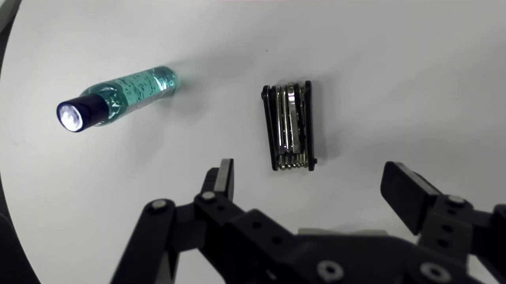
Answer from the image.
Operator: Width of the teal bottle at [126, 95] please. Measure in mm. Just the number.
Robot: 30
